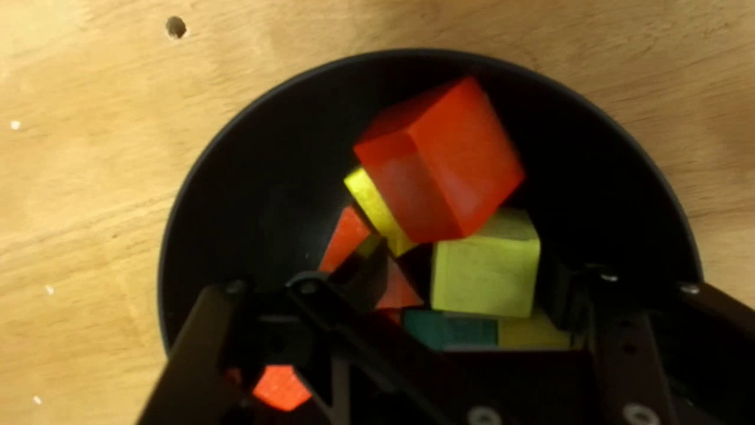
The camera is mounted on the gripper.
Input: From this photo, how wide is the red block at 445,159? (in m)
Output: My estimate is 0.044 m.
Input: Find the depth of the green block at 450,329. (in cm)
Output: Approximately 15.8 cm.
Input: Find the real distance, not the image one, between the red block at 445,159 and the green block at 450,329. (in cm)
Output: My estimate is 6.7 cm.
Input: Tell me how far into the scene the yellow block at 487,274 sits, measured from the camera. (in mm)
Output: It's roughly 145 mm from the lens.
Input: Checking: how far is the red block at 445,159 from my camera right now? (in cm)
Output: Around 12.5 cm.
